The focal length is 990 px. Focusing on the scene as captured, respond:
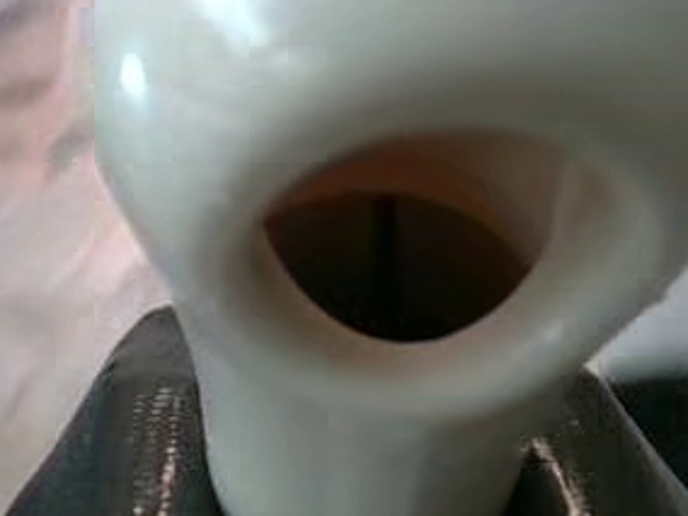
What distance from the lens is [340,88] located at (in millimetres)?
48

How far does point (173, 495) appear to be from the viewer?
62 mm

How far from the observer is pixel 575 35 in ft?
0.157

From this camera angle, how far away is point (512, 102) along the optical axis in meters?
0.050

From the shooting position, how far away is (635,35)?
49 millimetres

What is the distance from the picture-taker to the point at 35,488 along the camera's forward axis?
0.218ft

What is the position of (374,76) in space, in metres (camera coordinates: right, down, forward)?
(0.001, -0.009, 0.048)

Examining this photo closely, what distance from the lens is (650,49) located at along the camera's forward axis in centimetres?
4.9

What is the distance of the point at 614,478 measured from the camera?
0.067 meters

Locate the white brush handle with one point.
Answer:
[405, 185]
